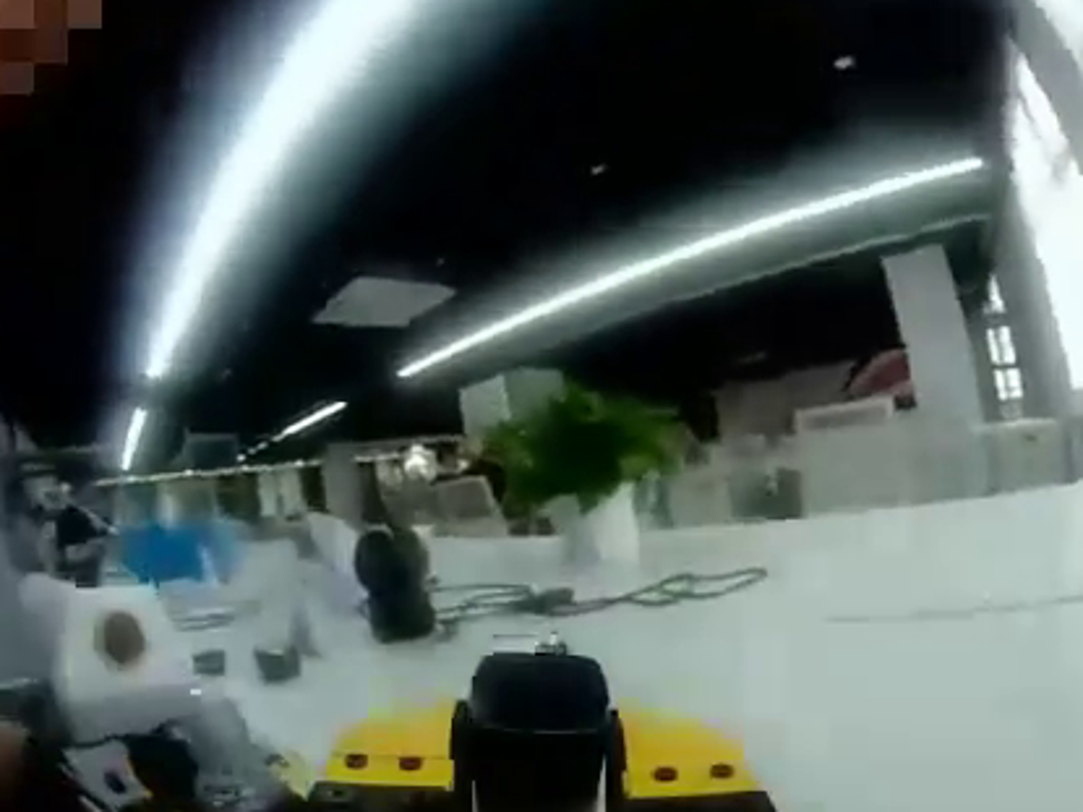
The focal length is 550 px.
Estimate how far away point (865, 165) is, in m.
2.91
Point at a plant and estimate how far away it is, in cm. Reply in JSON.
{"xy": [583, 445], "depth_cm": 89.1}
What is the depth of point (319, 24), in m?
1.44
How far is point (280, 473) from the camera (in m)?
4.88
